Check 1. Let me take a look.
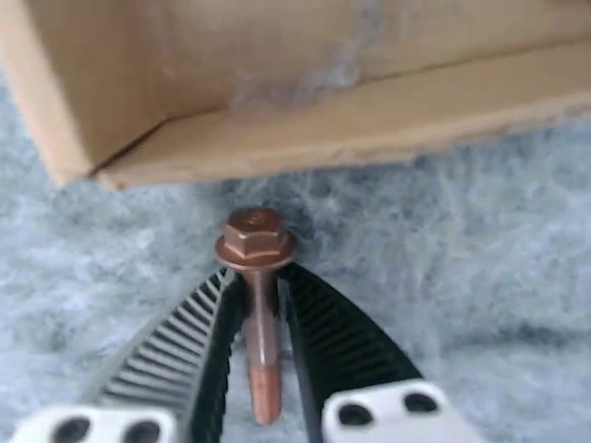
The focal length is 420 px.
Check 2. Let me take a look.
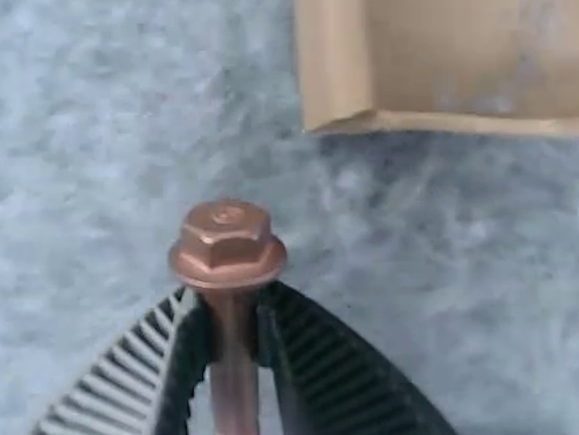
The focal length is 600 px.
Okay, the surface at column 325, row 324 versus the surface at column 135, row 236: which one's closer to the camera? the surface at column 325, row 324
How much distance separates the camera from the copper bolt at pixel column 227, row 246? 10.8 cm
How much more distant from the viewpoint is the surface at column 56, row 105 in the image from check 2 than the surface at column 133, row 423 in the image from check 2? 5.8 cm
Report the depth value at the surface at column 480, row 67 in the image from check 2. 15.1 cm
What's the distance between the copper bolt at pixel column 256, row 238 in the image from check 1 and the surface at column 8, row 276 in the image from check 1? 8.0 cm
